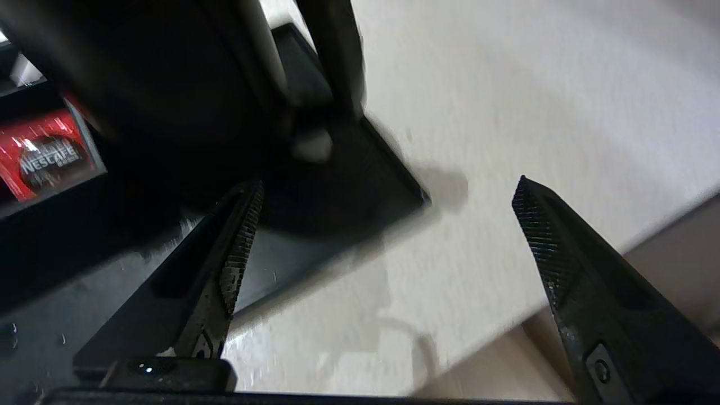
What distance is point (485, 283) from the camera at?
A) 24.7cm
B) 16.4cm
A) 24.7cm

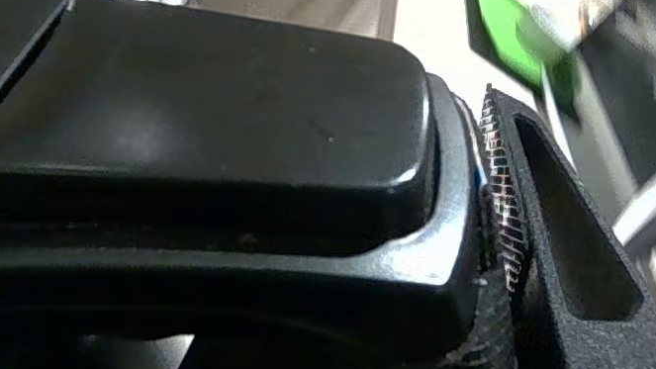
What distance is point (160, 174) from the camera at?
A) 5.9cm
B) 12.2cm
A) 5.9cm

